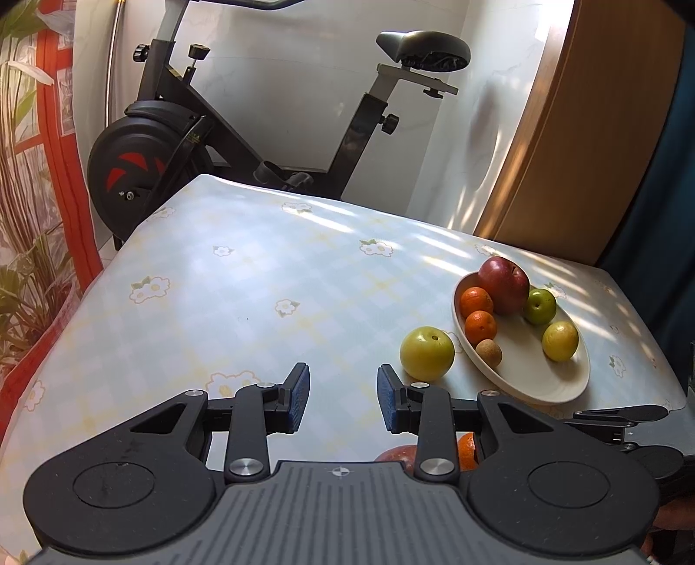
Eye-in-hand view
sensor-to-exercise bike seen at (183, 144) distance: 69.8 cm.
camera depth of the plate seen at (543, 383): 29.6 cm.
pixel (352, 92) distance from viewpoint: 90.6 cm.
farther of pixel (395, 210) and pixel (217, 360): Pixel (395, 210).
depth to pixel (222, 57): 80.2 cm.
